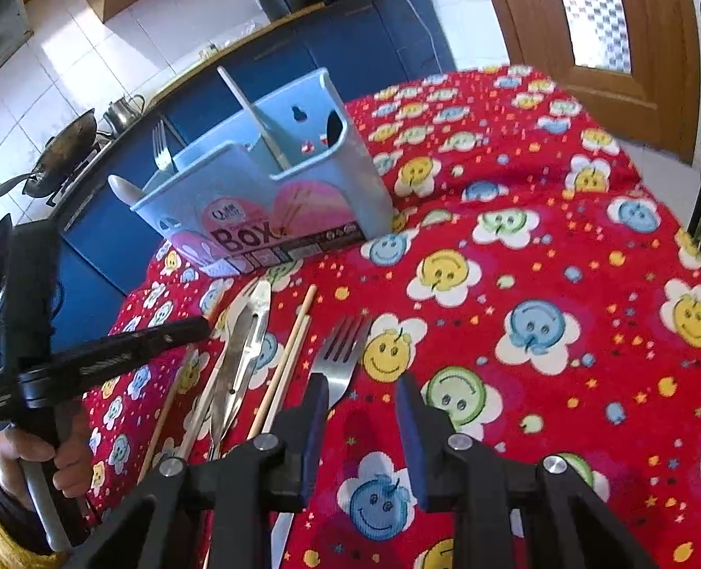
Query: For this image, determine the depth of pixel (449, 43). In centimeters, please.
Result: roughly 113.9 centimeters
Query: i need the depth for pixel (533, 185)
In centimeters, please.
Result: roughly 20.1 centimeters
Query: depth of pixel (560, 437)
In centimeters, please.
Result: roughly 9.3 centimeters
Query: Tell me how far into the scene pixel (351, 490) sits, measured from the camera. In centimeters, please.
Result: roughly 11.7 centimeters
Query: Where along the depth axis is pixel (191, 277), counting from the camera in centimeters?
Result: roughly 34.4 centimeters
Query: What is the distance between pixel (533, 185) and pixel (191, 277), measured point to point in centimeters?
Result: roughly 35.8 centimeters
